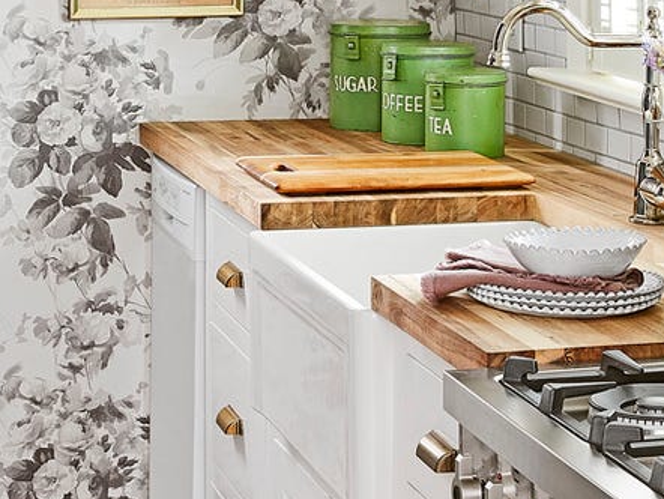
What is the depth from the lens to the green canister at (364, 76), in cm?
430.1
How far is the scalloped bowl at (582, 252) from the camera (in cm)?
255.7
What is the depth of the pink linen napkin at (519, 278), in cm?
255.3
